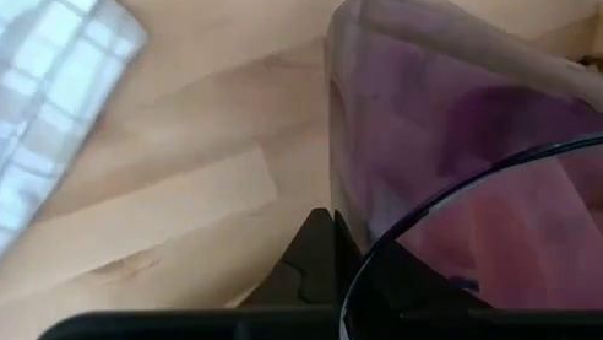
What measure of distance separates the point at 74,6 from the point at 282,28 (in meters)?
0.105

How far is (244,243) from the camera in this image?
11.18 inches

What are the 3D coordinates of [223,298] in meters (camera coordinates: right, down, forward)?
(-0.058, 0.095, 0.300)

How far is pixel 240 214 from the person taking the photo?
0.273 metres

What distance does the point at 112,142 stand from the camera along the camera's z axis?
22.9cm

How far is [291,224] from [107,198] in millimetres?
121

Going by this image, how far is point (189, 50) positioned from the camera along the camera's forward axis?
22.0cm

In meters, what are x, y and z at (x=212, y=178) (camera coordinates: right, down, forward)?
(-0.057, 0.005, 0.256)

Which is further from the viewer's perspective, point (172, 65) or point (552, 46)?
point (552, 46)

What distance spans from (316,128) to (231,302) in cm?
14.6

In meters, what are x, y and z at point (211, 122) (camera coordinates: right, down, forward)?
(-0.054, -0.029, 0.240)

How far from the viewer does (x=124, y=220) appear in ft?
0.824

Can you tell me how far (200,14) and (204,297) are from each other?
0.195 meters

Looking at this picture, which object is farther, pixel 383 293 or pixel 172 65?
pixel 172 65

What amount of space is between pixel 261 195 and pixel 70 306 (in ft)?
0.475

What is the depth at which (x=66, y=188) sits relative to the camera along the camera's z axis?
0.763 feet

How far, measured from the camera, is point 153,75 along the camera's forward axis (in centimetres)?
22.0

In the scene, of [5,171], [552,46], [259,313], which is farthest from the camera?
[552,46]

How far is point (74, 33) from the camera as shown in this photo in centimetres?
18.5

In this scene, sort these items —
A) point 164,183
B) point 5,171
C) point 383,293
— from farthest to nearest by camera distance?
1. point 164,183
2. point 5,171
3. point 383,293

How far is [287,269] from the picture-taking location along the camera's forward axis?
0.236ft

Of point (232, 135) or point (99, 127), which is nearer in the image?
point (99, 127)
